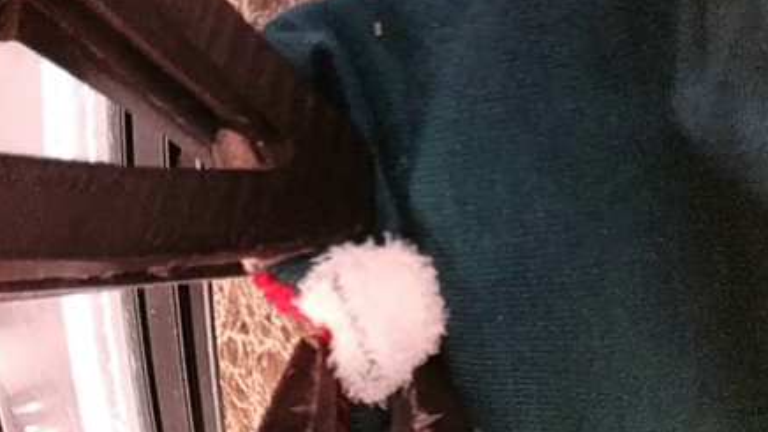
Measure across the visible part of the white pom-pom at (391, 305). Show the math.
Actual span ≈ 1.6 cm
Edge pixels: (332, 339), (438, 280)
Span in pixels = √((438 − 332)² + (339 − 280)²) = 121 px
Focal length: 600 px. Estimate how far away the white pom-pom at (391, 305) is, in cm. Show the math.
Depth = focal length × actual span ÷ span in pixels = 600 × 1.6 ÷ 121 = 7.9 cm
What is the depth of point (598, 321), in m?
0.063
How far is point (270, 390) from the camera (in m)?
0.125
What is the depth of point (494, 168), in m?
0.071
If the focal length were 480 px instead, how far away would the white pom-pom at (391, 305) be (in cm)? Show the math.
Depth = focal length × actual span ÷ span in pixels = 480 × 1.6 ÷ 121 = 6.3 cm
